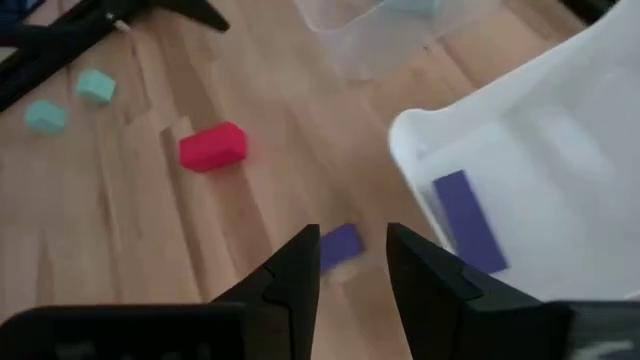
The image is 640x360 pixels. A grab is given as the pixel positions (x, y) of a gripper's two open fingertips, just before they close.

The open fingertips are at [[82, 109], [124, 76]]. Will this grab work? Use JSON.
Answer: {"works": true}

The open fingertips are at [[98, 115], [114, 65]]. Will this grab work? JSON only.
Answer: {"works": true}

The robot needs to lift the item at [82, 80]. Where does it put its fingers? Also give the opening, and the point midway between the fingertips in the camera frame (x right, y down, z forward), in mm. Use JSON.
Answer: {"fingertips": [[93, 108], [107, 72]], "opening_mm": 54, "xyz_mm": [-303, -122, 431]}

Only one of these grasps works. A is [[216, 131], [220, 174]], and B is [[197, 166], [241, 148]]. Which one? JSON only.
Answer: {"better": "A", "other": "too_narrow"}

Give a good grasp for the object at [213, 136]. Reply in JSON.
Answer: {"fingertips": [[194, 187], [237, 116]]}

